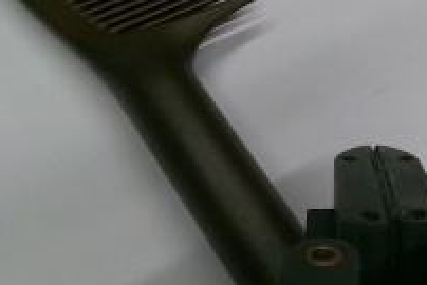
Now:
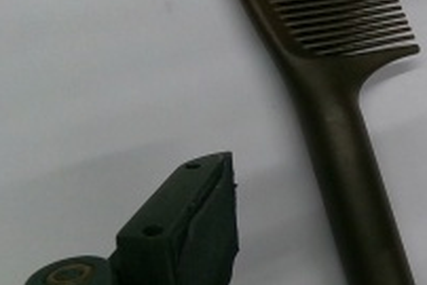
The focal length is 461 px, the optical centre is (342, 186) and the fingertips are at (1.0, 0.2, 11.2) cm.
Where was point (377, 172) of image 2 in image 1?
[228, 130]
